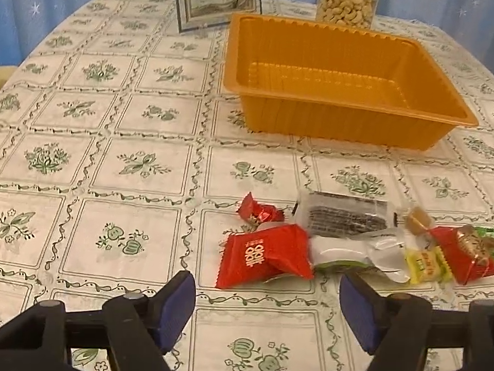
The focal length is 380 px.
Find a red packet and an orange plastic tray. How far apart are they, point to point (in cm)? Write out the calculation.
Red packet: pixel (260, 255), depth ~ 24.4 cm
Orange plastic tray: pixel (303, 77), depth ~ 49.7 cm
Gap across the image ~ 19.6 cm
Depth gap = 49.7 - 24.4 = 25.3 cm
Total distance = sqrt(gap across the image**2 + depth gap**2) = sqrt(19.6**2 + 25.3**2) = 32.0 cm
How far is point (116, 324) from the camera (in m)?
0.082
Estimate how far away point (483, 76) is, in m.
0.628
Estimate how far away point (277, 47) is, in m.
0.495
